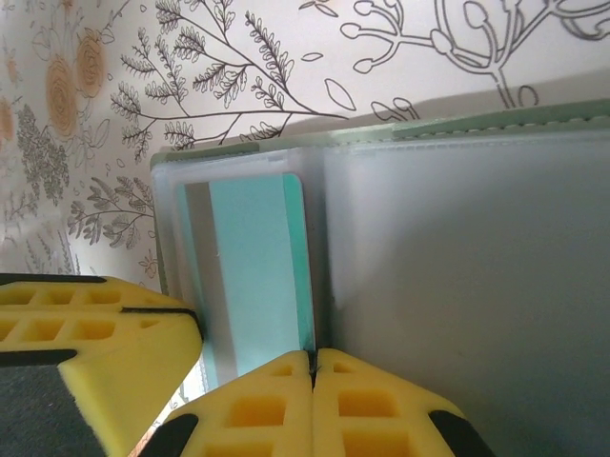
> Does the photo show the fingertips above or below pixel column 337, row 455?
above
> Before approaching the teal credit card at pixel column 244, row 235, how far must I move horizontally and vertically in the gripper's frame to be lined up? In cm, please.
left by 1.9 centimeters, then up by 2.5 centimeters
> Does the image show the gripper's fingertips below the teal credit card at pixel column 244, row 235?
yes
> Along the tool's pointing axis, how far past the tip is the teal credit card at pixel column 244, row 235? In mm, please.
25 millimeters
